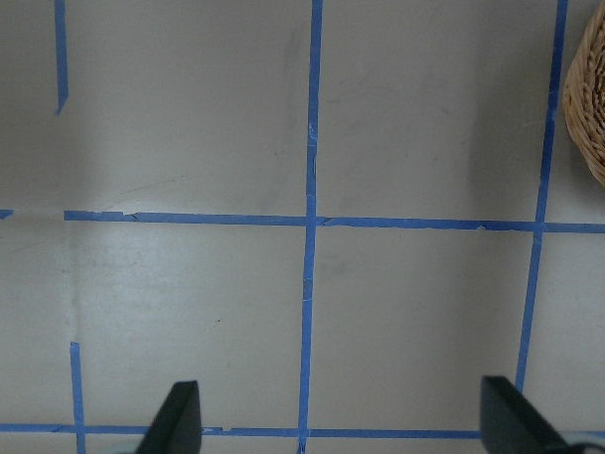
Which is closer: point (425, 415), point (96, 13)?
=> Point (96, 13) is the nearer one.
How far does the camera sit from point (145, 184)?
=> Roughly 46.0 centimeters from the viewpoint.
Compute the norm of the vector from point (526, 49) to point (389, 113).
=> My estimate is 14.4 centimeters.
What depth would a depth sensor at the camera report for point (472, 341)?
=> Roughly 50.0 centimeters.
